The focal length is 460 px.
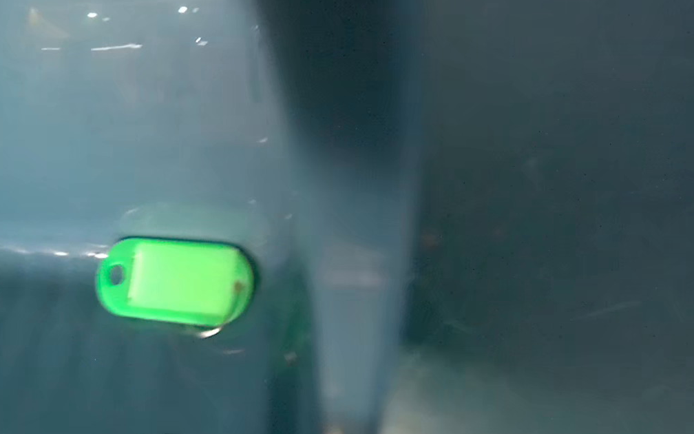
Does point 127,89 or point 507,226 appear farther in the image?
point 507,226

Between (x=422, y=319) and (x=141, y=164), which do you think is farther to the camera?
(x=422, y=319)

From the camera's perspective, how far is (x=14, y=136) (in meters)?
0.113

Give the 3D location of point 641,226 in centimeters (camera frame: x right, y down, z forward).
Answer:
(7.2, 0.2, 13.8)

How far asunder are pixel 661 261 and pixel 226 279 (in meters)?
0.110

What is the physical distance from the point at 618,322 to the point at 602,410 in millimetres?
22

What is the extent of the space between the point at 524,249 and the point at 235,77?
3.45 inches

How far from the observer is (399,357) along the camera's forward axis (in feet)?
0.454

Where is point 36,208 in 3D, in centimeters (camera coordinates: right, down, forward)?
(-9.4, -0.3, 12.4)

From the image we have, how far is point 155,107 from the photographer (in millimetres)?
113

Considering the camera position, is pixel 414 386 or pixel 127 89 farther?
pixel 414 386

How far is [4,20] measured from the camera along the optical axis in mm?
98

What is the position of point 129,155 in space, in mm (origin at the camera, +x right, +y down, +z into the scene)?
(-59, -16, 117)

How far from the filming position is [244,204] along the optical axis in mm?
125

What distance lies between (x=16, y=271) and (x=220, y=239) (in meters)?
0.070

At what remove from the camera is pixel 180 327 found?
12.4 centimetres

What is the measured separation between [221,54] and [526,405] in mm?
118

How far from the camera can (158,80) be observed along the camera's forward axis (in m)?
0.110

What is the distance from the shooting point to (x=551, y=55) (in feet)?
0.451

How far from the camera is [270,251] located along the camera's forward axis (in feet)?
0.422

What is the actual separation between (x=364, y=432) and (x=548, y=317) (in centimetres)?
5.6
